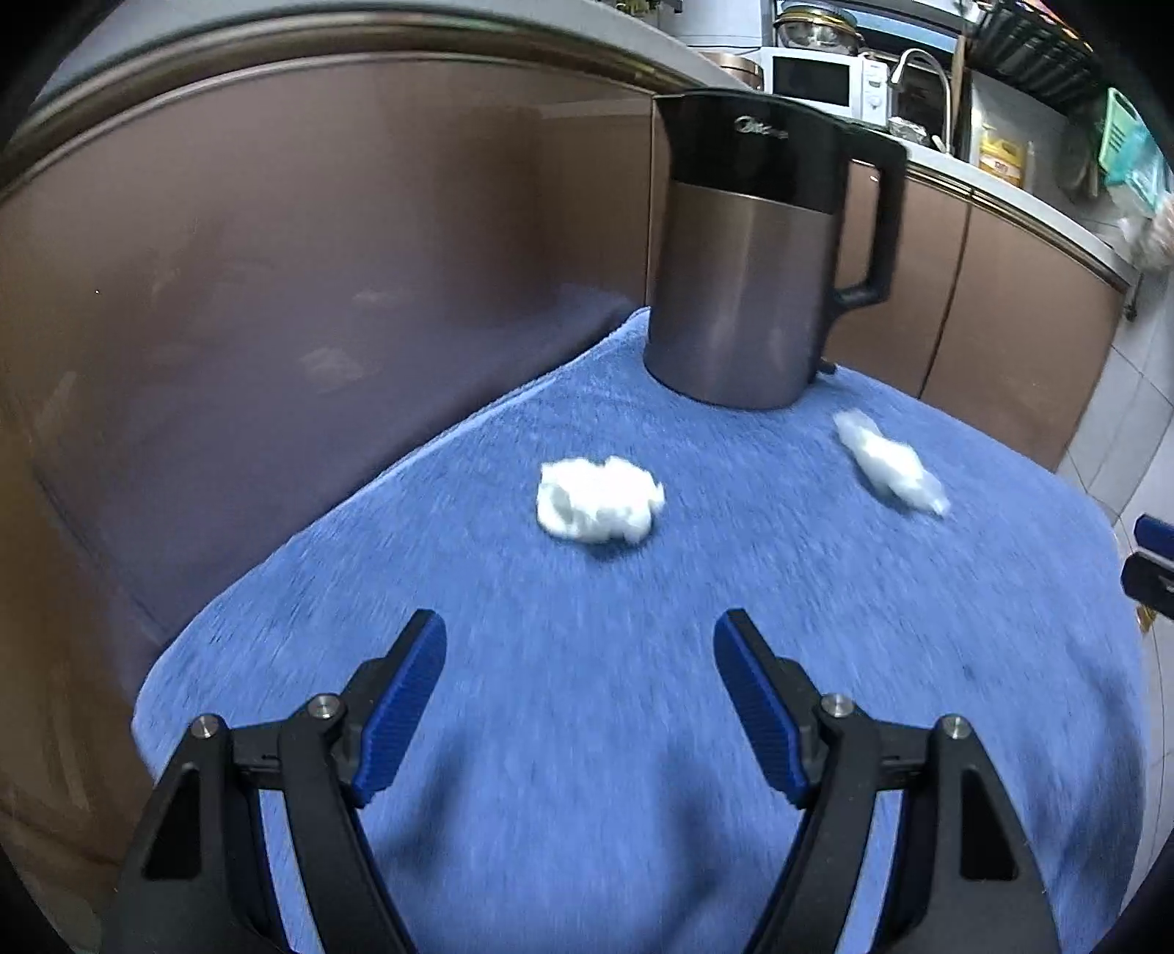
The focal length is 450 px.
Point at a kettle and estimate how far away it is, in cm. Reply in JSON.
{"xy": [748, 303], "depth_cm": 28.2}
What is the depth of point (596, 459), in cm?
28.0
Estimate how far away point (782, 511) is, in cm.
24.4
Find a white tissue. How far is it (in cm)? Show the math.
Position in the image: (588, 501)
Endpoints: (537, 498), (664, 500)
Span in the image = √((664 - 537)² + (500 - 498)²) = 127 px
Physical span ≈ 6.5 cm
Distance from the camera = focal length × physical span / span in the image = 450 × 6.5 / 127 = 23.0 cm
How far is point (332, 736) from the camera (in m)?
0.065
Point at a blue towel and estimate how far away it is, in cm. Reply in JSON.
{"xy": [580, 796], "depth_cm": 13.8}
